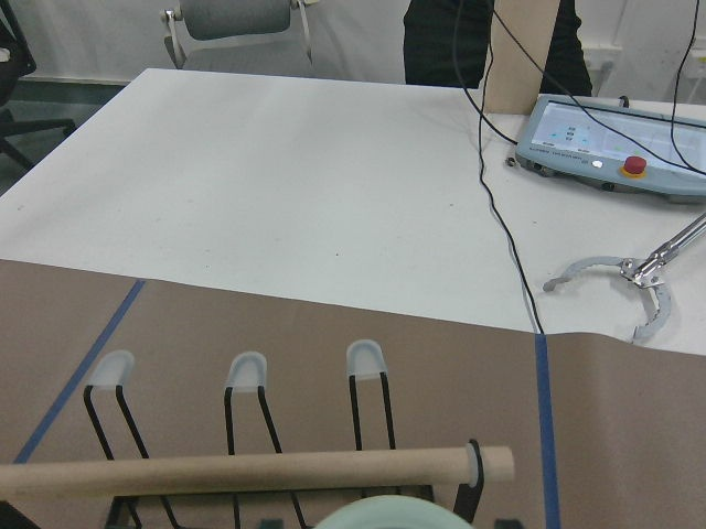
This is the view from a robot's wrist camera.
Along the camera's viewing axis, the spot at pixel 417,452 is 22 cm out.
The distance between the lens and the wooden dowel at 253,472 is 21 cm.
Comparing the spot at pixel 323,351 with the spot at pixel 212,116, the nearer to the camera is the spot at pixel 323,351.
Between the spot at pixel 318,428 and the spot at pixel 273,180, the greater distance from the camera belongs to the spot at pixel 273,180.
The real-world distance between the spot at pixel 323,351 and the wooden dowel at 253,472 is approximately 25 cm.
The estimated depth of the spot at pixel 244,132 from the camera is 95 cm.
The spot at pixel 513,405 appears at a camera distance of 42 cm.
